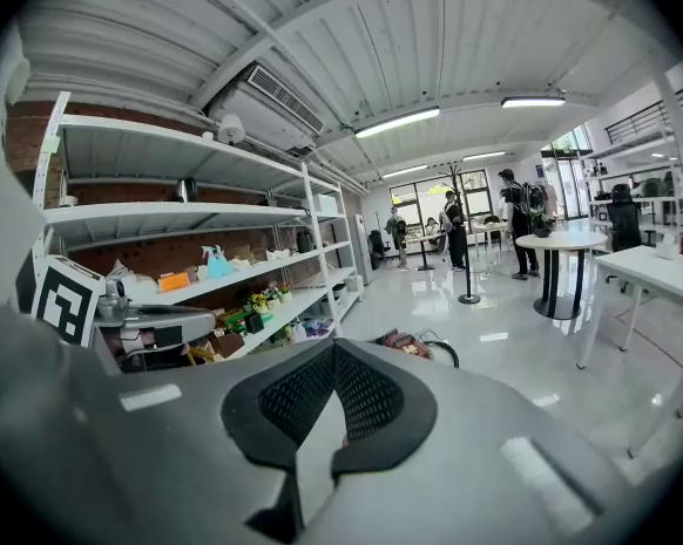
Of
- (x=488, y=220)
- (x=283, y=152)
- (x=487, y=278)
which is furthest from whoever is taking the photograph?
(x=488, y=220)

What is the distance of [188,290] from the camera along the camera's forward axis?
68.0 cm

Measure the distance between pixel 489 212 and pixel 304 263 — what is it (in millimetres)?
5952

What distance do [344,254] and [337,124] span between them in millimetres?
2445

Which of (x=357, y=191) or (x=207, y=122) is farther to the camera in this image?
(x=357, y=191)

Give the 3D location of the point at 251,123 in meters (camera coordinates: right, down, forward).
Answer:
(-0.970, -1.601, 1.414)

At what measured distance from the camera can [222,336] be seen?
2.643ft

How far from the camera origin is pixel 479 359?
1108mm

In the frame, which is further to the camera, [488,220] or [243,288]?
[488,220]

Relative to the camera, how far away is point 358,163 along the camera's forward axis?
13.314ft

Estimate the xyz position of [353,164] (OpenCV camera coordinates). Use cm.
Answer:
(33.0, -276.8, 407.9)

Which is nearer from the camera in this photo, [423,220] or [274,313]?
[274,313]

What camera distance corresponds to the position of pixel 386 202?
5648 mm

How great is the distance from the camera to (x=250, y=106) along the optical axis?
1158mm

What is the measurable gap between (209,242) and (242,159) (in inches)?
30.65

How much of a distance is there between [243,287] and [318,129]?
216.7cm

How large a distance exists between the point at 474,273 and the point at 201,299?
396.3 centimetres

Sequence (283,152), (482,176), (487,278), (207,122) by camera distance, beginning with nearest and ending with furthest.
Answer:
(207,122) → (283,152) → (487,278) → (482,176)

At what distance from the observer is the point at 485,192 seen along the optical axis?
14.710 feet

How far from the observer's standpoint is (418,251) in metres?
6.023

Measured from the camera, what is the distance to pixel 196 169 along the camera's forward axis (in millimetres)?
974

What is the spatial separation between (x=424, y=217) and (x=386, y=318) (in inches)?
177.08

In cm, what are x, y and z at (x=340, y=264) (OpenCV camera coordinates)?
(-1.3, -17.7, 382.6)
